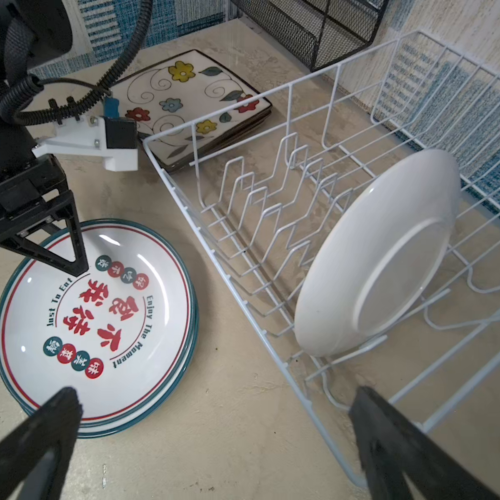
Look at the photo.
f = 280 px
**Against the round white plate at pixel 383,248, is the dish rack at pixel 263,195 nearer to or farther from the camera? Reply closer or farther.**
farther

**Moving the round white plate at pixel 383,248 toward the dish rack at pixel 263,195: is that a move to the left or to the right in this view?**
left

